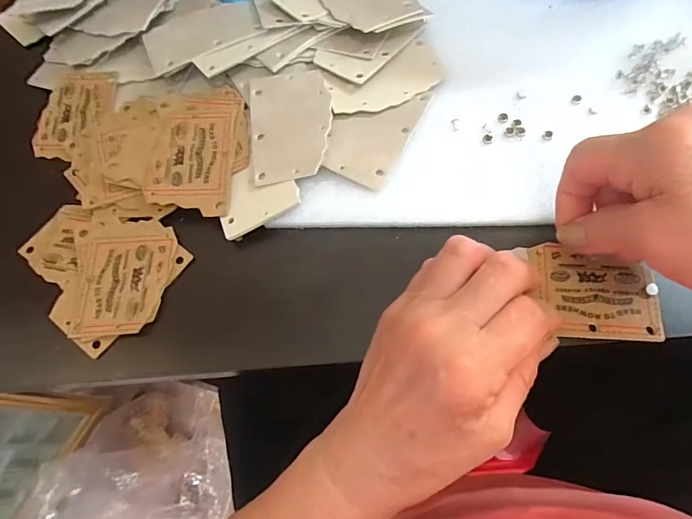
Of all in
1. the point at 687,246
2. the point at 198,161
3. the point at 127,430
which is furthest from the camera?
the point at 127,430

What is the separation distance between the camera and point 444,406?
175 mm

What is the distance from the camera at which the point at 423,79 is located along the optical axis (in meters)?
0.306

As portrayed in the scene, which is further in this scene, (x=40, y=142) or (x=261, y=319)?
(x=40, y=142)

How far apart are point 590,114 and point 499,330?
0.184 metres

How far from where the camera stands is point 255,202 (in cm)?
28.6

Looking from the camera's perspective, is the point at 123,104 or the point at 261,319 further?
the point at 123,104

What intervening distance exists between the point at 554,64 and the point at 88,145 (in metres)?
0.333

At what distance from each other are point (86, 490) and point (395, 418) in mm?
758

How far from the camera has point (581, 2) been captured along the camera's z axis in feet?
1.052

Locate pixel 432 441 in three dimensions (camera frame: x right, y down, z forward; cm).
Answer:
(3.7, 7.8, 18.4)

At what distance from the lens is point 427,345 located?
0.184 m

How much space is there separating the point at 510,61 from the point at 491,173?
9.9cm

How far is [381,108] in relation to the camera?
0.296 metres

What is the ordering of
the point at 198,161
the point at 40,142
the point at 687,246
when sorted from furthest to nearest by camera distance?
the point at 40,142
the point at 198,161
the point at 687,246

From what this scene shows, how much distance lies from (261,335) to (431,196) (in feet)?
0.458

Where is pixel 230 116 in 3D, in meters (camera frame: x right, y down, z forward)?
(-0.078, -0.099, 0.310)

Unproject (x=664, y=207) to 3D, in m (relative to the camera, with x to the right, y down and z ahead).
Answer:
(0.125, -0.021, 0.162)

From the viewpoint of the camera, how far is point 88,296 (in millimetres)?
280

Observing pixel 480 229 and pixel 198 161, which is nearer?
pixel 480 229

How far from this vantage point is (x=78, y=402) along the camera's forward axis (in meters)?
0.833

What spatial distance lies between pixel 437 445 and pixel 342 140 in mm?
193

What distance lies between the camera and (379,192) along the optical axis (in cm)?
27.9
